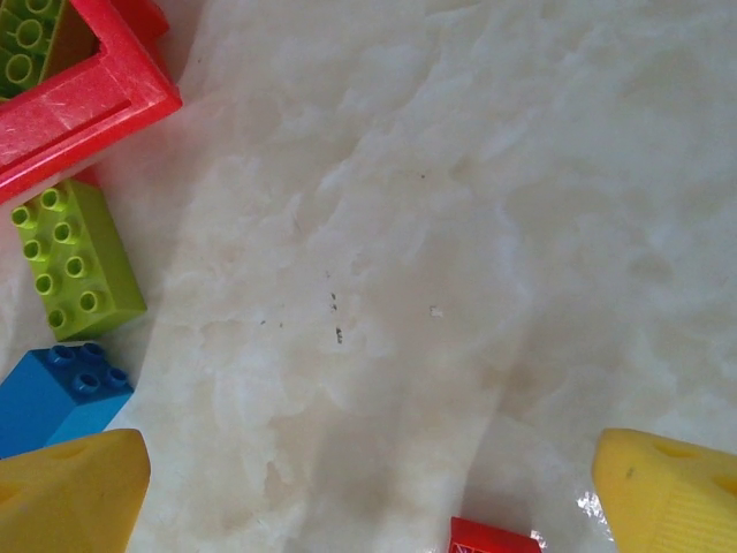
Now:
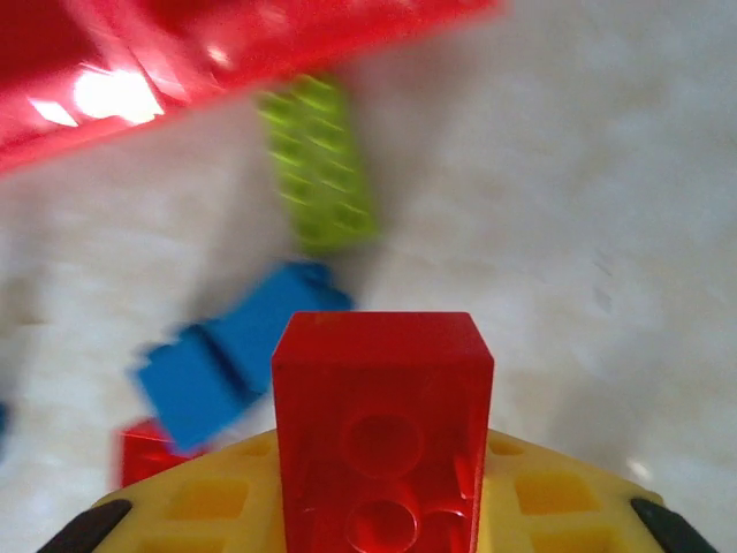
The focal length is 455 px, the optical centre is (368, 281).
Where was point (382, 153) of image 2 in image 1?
[138, 238]
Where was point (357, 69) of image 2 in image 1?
[110, 171]
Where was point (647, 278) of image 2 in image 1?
[374, 308]
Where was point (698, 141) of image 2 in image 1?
[392, 179]
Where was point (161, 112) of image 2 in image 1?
out of view
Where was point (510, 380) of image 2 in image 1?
[274, 427]
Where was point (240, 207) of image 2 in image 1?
[28, 307]
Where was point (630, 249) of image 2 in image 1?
[355, 284]
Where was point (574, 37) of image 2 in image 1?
[276, 112]
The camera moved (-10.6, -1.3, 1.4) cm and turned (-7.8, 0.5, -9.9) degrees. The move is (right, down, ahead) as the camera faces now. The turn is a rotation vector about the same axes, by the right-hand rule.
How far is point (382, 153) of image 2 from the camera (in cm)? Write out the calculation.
In image 1: (138, 238)
Lens distortion: small
With the camera's turn undone = (138, 238) rotated by (7.8, -0.5, 9.9) degrees = (143, 133)
Shift in x = 143 - 382 = -239 px
Pixels from centre = 143 - 368 = -225 px
Depth = (focal length × move right - pixels from centre × move ahead) / shift = (455 × (-10.6) - (-225) × 1.4) / (-239) = (-4823 - (-315)) / (-239) = -4508 / (-239) = 18.9 cm
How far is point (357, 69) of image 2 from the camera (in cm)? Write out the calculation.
In image 1: (110, 171)
Lens distortion: small
With the camera's turn undone = (110, 171) rotated by (7.8, -0.5, 9.9) degrees = (121, 56)
Shift in x = 121 - 357 = -236 px
Pixels from centre = 121 - 368 = -247 px
Depth = (focal length × move right - pixels from centre × move ahead) / shift = (455 × (-10.6) - (-247) × 1.4) / (-236) = (-4823 - (-345.8)) / (-236) = -4477.2 / (-236) = 19.0 cm
